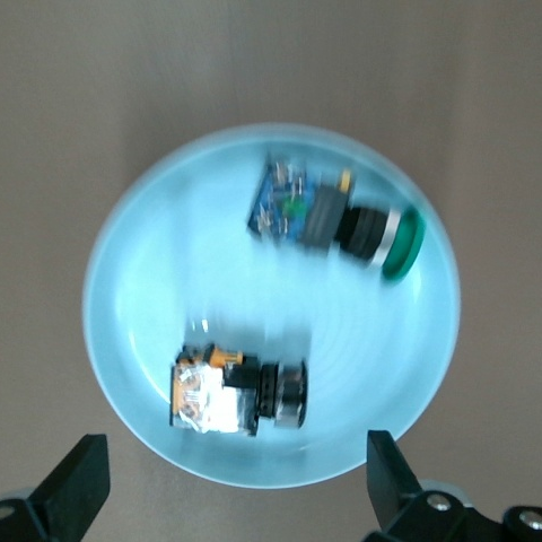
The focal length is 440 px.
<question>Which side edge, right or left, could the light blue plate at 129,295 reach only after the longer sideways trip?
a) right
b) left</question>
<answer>a</answer>
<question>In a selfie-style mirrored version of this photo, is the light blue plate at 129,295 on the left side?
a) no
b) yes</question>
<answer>a</answer>
